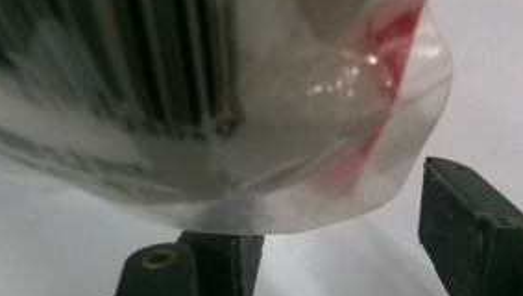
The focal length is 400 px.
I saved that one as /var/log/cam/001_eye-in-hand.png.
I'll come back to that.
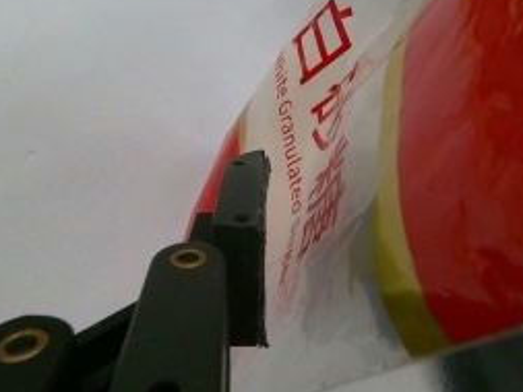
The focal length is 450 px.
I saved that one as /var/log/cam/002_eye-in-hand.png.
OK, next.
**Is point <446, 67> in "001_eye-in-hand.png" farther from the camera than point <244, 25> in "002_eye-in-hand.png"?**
No.

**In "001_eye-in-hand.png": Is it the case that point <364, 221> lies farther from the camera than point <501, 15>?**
No.

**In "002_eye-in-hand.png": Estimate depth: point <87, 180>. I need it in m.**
0.195

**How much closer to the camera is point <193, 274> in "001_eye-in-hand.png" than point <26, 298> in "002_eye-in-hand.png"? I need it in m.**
0.101

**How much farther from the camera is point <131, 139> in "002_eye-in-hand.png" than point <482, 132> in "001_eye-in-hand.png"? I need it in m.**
0.068

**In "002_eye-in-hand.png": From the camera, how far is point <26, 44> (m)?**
0.216

